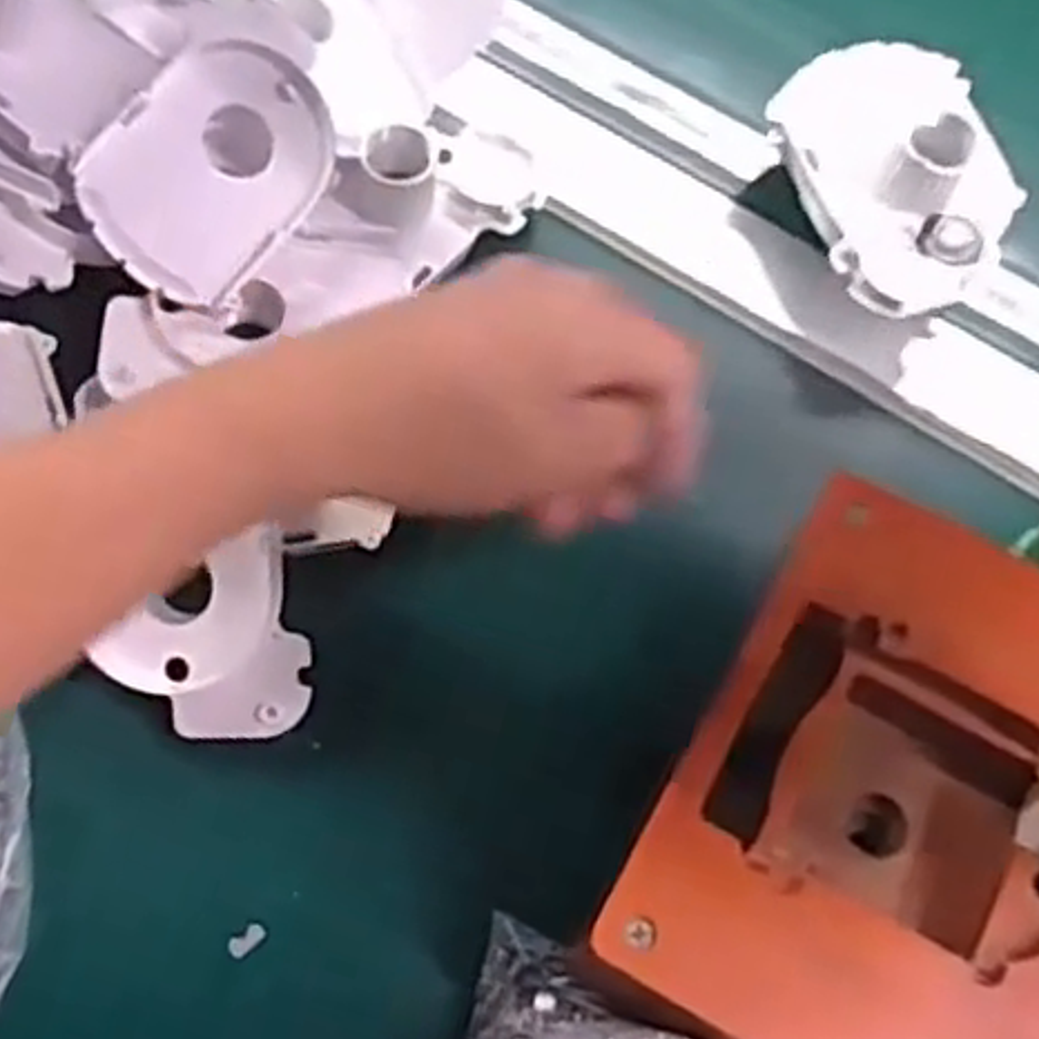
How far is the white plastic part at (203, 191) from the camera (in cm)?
44.4
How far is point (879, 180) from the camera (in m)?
0.452
